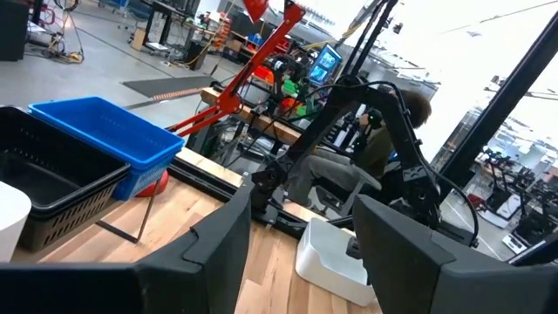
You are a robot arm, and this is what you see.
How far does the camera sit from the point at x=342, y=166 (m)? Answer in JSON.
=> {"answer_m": 1.929}
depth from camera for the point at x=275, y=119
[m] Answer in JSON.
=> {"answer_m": 1.771}
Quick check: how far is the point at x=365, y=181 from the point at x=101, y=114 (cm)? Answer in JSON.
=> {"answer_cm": 169.7}
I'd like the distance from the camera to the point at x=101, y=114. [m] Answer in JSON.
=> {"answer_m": 0.418}
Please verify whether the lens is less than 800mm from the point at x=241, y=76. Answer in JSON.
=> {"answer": true}
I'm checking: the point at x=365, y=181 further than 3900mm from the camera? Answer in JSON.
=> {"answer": false}
